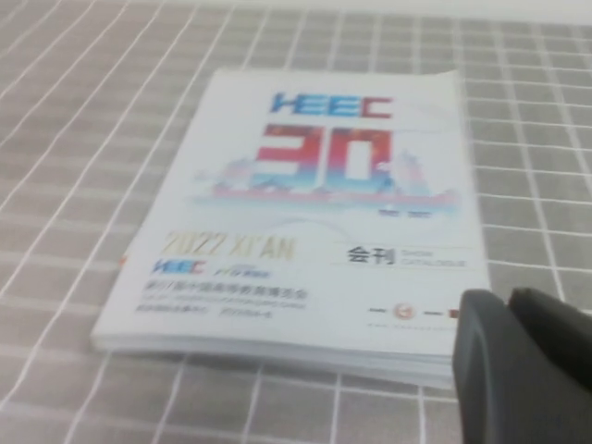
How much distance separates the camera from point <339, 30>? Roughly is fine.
71 centimeters.
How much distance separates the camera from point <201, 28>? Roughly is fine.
72 centimeters.
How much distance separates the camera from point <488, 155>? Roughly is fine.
51 centimeters.
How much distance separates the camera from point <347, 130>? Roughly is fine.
43 centimeters.
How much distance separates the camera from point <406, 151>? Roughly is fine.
41 centimeters.
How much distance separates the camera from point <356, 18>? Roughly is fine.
74 centimeters.
